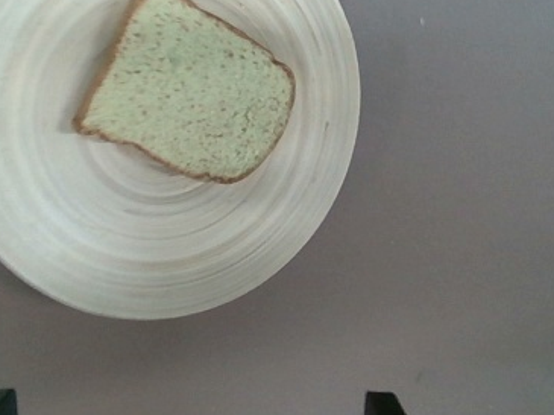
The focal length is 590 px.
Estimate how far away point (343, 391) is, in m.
0.608
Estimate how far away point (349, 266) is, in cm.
56.1
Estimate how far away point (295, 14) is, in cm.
43.1
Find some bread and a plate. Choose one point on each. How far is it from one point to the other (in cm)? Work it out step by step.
Bread: at (187, 90), depth: about 41.4 cm
Plate: at (120, 236), depth: about 44.5 cm
Difference across the image: about 11.7 cm
Depth difference = 44.5 - 41.4 = 3.1 cm
Straight-line distance = sqrt(difference across the image^2 + depth difference^2) = sqrt(11.7^2 + 3.1^2) = 12.1 cm
